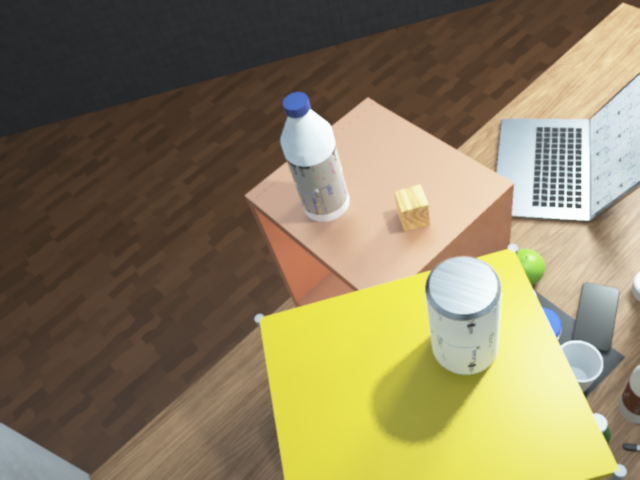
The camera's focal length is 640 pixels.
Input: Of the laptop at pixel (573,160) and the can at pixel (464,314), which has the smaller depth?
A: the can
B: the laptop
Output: A
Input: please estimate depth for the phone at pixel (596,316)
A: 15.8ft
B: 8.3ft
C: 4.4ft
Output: C
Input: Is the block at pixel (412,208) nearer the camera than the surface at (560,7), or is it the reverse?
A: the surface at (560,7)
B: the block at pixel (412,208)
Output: B
